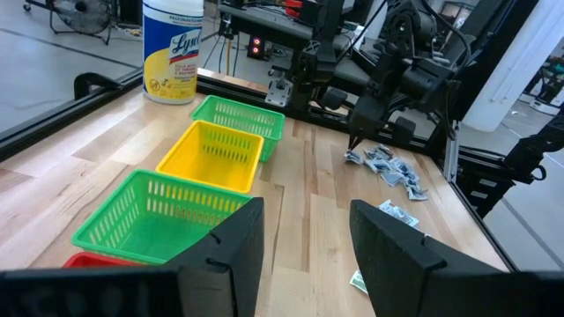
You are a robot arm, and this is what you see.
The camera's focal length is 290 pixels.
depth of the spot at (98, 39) Somewhere near 338.2 cm.
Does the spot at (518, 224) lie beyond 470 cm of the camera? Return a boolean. false
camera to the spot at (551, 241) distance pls 209.3 cm.
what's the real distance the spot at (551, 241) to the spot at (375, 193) ~245.7 cm
